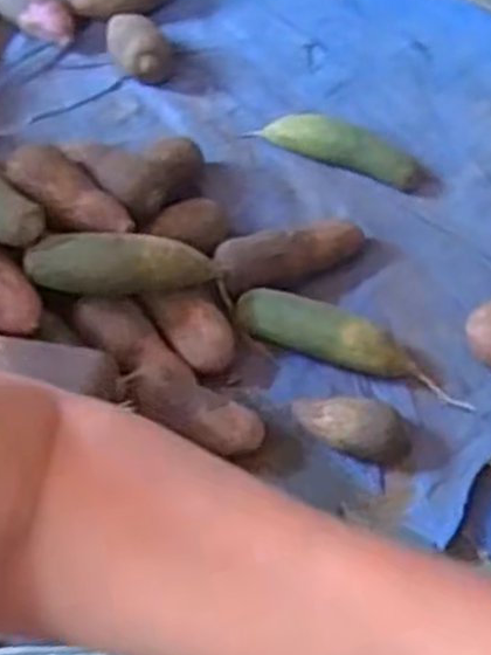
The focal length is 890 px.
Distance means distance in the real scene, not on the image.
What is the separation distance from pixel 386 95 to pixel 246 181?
0.23m

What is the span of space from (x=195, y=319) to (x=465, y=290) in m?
0.31

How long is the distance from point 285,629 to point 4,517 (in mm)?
98

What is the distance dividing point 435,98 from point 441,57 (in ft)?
0.30

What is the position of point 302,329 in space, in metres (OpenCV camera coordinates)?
(0.059, 0.001, 0.911)

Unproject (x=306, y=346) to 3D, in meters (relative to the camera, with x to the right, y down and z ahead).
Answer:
(0.064, 0.019, 0.914)

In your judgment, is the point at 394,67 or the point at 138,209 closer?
the point at 138,209

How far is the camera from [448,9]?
4.010 feet

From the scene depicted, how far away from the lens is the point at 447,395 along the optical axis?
906 millimetres

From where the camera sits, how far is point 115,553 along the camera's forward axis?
11.68 inches

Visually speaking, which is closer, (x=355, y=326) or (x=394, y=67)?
(x=355, y=326)

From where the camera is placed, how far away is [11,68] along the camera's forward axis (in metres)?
1.14

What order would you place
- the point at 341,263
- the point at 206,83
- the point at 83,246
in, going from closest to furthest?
the point at 83,246 < the point at 341,263 < the point at 206,83

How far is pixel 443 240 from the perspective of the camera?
1.02 meters

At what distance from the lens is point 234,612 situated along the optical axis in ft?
0.91

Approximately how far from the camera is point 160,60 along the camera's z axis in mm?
1098

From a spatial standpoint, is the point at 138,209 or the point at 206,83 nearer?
the point at 138,209

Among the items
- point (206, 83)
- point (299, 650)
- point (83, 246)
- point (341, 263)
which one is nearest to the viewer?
point (299, 650)

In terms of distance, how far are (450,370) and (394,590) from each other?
0.66m

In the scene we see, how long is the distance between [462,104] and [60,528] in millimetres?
961

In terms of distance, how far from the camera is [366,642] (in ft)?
0.86

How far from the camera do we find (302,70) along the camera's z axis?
46.07 inches

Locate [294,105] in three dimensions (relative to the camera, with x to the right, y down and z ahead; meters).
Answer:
(0.064, -0.292, 1.143)
